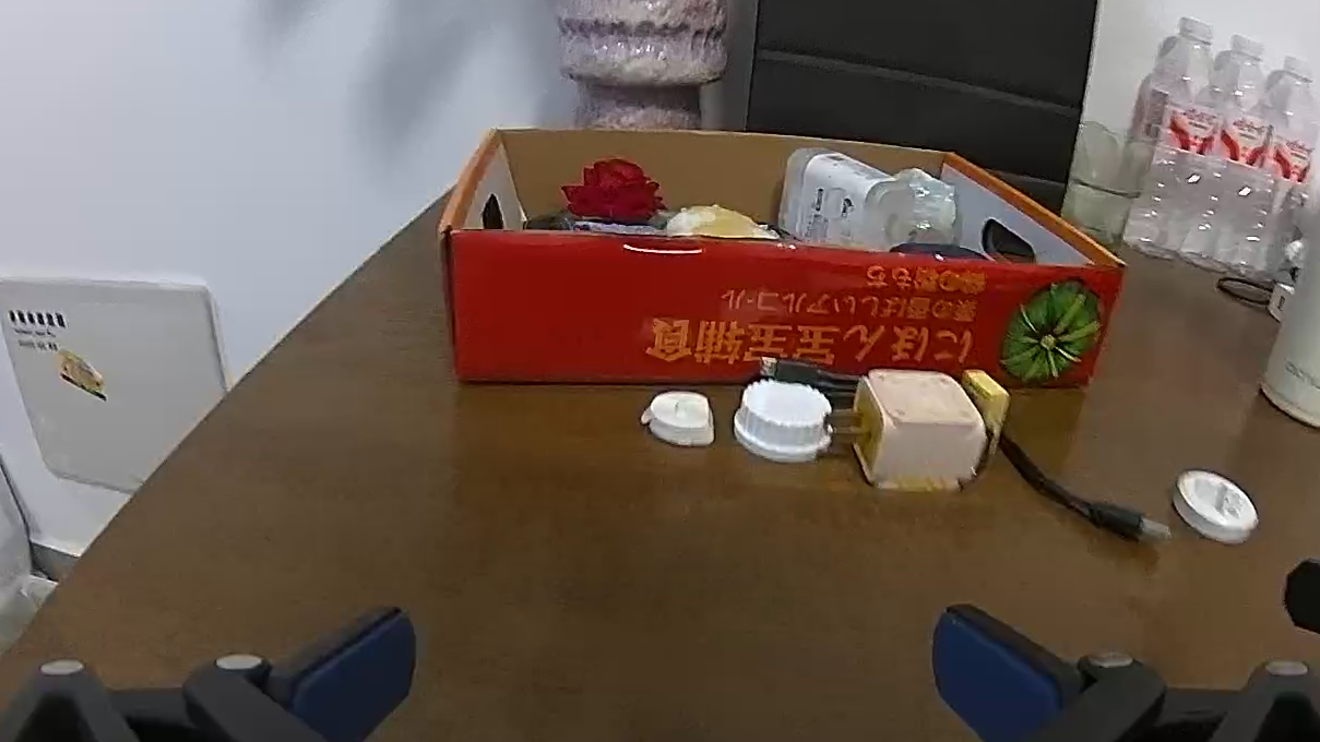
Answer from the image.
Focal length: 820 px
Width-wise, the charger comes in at 52 millimetres.
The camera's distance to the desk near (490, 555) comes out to 265 millimetres.
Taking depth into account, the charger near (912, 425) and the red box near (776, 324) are 85 millimetres apart.
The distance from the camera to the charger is 297 millimetres.
